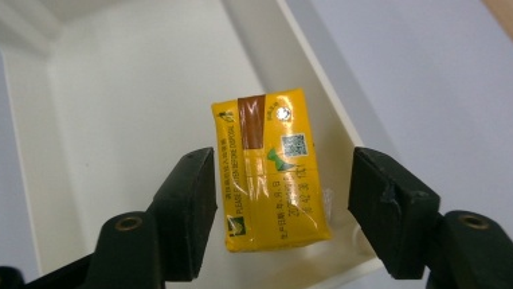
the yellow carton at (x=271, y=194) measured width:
0.037 m
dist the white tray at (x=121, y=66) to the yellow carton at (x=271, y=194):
0.215 m
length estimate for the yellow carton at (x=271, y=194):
0.062 m
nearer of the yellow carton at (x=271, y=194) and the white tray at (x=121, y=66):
the yellow carton
